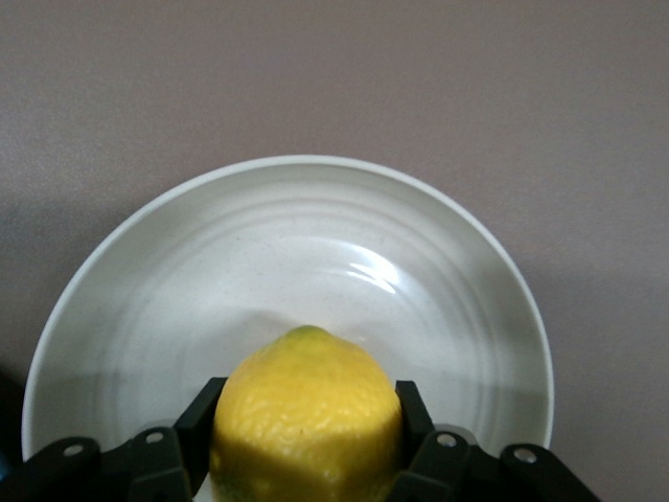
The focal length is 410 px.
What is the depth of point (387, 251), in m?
0.159
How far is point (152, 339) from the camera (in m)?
0.147
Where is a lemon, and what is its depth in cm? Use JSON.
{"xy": [305, 419], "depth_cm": 11.0}
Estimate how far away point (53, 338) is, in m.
0.131
